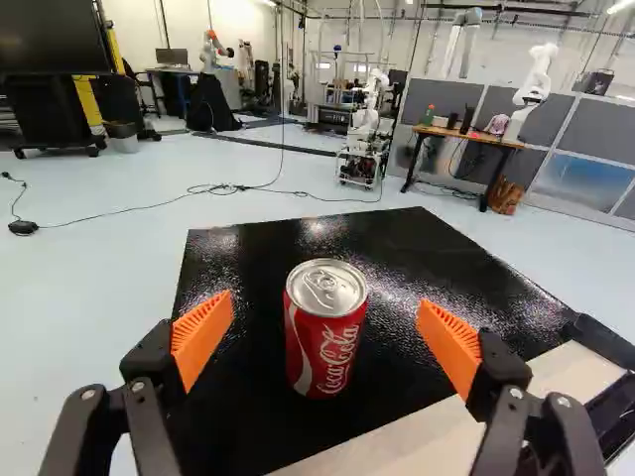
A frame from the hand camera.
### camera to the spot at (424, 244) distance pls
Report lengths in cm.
40.9 cm

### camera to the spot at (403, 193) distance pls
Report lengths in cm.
292.3 cm

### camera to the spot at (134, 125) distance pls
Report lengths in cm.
324.8 cm

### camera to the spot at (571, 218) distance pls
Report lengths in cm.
274.2 cm

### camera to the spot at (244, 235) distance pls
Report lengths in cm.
38.5 cm

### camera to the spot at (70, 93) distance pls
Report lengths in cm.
272.2 cm

